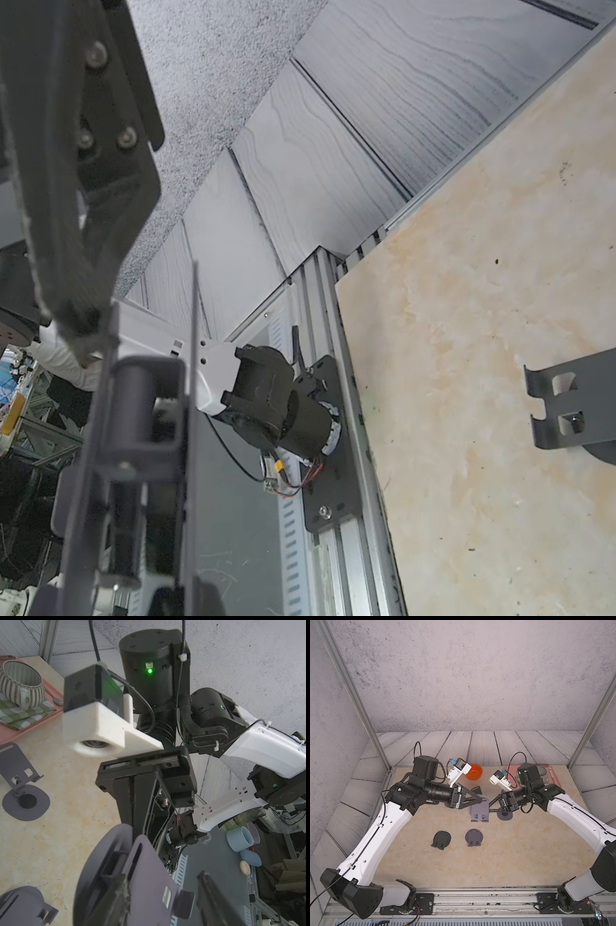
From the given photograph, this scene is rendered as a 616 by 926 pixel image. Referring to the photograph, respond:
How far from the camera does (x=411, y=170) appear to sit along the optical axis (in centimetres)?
68.1

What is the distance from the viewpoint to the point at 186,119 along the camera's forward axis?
59.9 centimetres

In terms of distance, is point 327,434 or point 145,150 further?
point 327,434

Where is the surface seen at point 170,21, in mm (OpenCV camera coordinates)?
(-160, -306, 528)

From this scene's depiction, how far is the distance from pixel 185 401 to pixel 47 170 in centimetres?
4.8

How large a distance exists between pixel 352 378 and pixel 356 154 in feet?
0.906

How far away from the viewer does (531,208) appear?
0.507 m

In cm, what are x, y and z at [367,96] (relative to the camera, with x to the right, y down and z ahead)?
(6.3, -23.6, 61.5)

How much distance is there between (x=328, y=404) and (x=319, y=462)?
6.2cm

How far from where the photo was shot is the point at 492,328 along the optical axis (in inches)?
18.77

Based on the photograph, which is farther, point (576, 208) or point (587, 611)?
point (576, 208)

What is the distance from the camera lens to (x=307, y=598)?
1.544 ft

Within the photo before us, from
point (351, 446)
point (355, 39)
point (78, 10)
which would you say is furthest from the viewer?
point (355, 39)

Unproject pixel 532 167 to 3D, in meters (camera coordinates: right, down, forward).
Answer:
(0.203, -0.124, 0.528)

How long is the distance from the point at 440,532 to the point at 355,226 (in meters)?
0.419

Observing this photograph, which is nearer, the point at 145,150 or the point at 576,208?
the point at 145,150

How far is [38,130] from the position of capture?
0.073 m

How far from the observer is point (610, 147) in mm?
478

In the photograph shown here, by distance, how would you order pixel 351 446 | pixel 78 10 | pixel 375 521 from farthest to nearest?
pixel 351 446, pixel 375 521, pixel 78 10

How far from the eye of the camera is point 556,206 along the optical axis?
0.487 metres

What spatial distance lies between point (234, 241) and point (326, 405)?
293 mm

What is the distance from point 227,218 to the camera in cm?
69.4

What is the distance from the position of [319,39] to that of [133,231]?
1.744ft
